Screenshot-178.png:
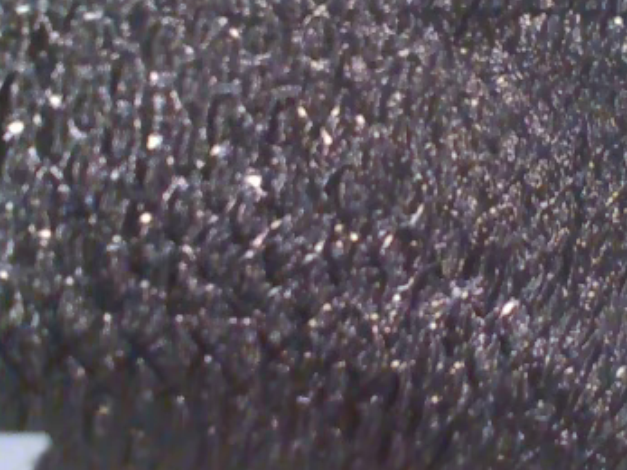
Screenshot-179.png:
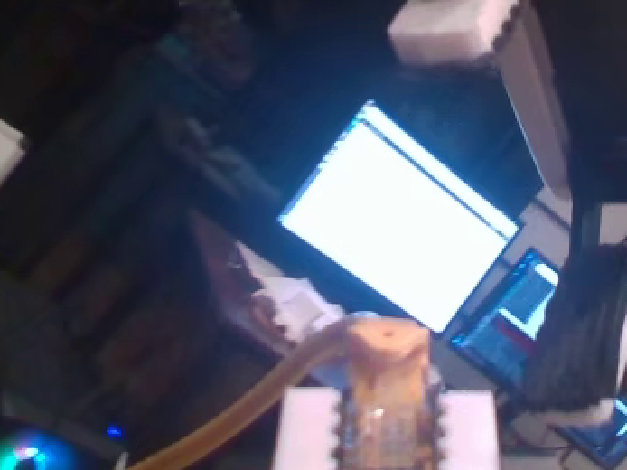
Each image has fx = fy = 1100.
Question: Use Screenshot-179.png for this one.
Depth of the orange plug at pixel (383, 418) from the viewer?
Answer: 13.2 cm.

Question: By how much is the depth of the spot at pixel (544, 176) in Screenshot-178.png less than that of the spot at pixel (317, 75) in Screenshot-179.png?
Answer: 296.5 cm.

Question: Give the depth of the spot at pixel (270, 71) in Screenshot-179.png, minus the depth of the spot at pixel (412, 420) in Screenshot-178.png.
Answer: 295.5 cm.

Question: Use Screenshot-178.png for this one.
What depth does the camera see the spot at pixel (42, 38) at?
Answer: 21.6 cm.

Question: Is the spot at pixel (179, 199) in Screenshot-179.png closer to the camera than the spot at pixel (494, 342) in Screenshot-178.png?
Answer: No.

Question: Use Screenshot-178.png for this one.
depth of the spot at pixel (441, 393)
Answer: 22.1 cm.

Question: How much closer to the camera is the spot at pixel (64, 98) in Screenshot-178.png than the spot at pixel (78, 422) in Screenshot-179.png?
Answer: 157.6 cm.

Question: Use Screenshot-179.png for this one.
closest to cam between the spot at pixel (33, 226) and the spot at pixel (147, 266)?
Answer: The spot at pixel (147, 266).

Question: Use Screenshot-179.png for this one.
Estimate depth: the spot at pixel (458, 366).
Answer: 261.5 cm.

